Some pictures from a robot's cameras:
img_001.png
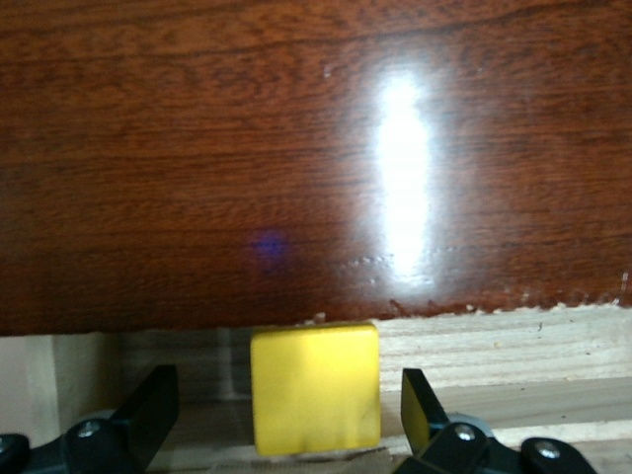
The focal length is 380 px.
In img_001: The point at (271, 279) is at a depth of 10.4 centimetres.
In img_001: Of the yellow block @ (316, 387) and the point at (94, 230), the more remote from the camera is the yellow block @ (316, 387).
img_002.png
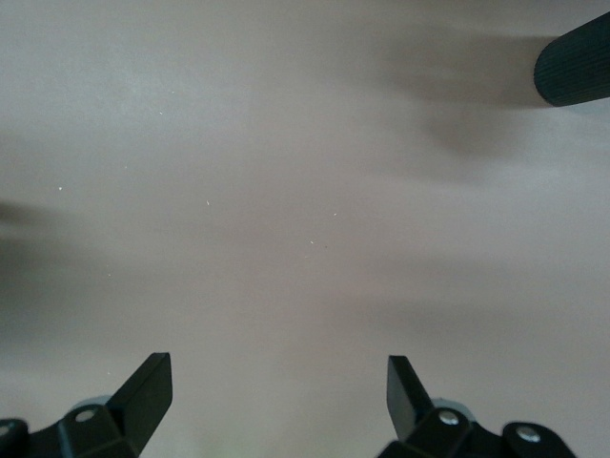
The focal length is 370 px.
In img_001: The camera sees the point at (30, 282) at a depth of 10.0 centimetres.
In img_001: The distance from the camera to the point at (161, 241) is 10.2 centimetres.
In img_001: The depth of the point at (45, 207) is 10.0 centimetres.
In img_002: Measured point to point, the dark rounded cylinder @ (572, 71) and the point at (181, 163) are 51.4 centimetres apart.
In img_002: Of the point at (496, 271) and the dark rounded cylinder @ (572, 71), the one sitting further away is the point at (496, 271).
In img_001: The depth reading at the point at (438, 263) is 10.8 centimetres.
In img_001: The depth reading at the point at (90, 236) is 10.1 centimetres.
